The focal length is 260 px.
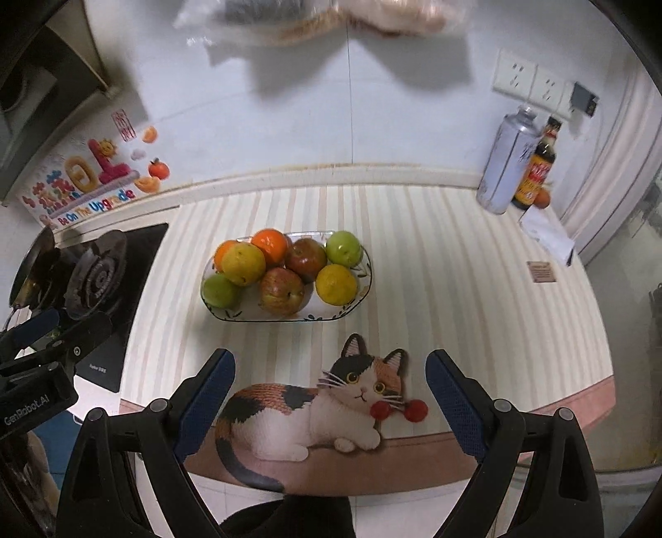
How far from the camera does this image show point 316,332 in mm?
367

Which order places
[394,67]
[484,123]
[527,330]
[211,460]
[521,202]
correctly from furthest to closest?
[521,202] > [484,123] > [527,330] > [394,67] > [211,460]

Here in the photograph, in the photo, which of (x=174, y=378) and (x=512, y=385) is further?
(x=174, y=378)

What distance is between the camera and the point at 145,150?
0.405m

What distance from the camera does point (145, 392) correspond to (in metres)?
0.324

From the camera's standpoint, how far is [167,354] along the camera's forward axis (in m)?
0.359

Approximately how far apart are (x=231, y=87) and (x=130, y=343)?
1.647 ft

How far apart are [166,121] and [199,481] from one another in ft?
2.089

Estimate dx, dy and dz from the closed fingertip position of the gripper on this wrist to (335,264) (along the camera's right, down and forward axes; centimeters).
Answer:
(0.8, -5.9, 23.0)

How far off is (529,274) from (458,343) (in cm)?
22.7

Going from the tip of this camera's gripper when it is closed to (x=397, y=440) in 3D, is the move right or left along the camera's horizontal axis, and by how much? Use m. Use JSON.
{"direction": "right", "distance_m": 0.089}

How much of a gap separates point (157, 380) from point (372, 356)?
1.165ft

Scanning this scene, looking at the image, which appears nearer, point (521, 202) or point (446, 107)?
point (446, 107)

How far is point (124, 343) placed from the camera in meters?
0.368

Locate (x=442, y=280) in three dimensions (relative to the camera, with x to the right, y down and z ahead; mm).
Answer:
(187, 0, 394)

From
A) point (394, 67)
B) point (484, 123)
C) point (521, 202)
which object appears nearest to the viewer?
point (394, 67)

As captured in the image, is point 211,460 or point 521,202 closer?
point 211,460

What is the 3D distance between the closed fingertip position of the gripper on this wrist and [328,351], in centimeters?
23.1

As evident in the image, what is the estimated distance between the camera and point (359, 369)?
1.099 ft

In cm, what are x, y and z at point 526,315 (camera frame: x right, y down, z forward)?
(34.2, 6.0, 34.5)

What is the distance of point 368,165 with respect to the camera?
49.0 cm

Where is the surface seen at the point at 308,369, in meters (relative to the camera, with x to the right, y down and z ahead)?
(-0.029, 0.123, 0.341)

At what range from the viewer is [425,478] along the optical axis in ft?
0.808

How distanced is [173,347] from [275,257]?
0.237 meters

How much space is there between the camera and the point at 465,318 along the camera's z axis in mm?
357

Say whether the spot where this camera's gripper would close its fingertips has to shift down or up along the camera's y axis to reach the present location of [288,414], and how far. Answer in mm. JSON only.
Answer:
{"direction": "down", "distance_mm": 144}

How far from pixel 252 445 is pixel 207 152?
1.770ft
